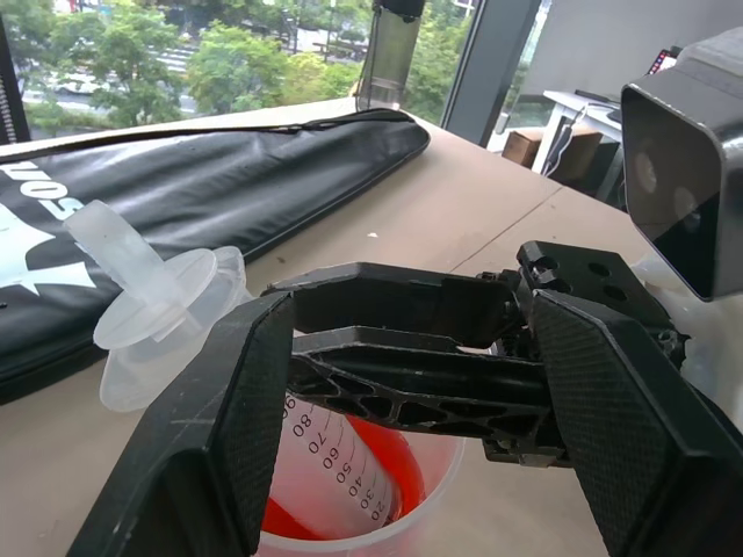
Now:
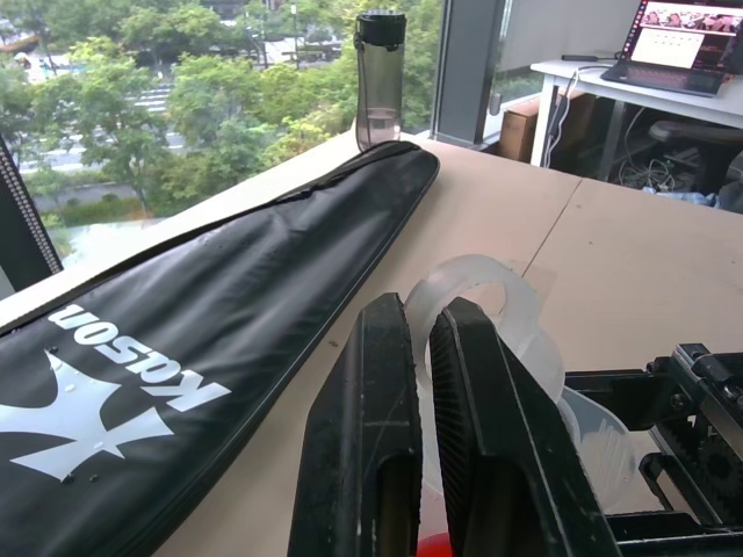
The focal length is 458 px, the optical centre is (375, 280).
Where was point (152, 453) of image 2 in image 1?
[69, 297]
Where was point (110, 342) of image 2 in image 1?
[56, 200]
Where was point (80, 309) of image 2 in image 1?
[34, 166]
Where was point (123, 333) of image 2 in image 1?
[72, 196]
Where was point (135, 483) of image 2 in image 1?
[43, 318]
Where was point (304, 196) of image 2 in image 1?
[290, 132]
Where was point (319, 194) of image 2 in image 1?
[305, 133]
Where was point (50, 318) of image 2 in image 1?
[1, 167]
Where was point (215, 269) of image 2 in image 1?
[181, 166]
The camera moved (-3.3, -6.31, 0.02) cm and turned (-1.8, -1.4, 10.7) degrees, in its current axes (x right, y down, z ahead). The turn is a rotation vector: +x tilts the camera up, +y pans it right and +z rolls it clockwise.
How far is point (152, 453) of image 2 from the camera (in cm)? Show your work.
Same point in image 1: (69, 297)
Lens distortion: small
Without the rotation = (69, 297) rotated by (1.8, 1.4, -10.7) degrees = (93, 337)
Disparity in y = 337 - 453 = -116 px
Pixels from centre = 337 - 280 = 57 px
Depth = (focal length * move down - pixels from centre * move ahead) / disparity = (458 * (-6.31) - 57 * 0.02) / (-116) = (-2889.98 - 1.14) / (-116) = -2891.12 / (-116) = 24.9 cm
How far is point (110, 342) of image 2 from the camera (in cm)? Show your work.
Same point in image 1: (56, 200)
Lens distortion: too large to triangulate
Depth ~ 29.4 cm
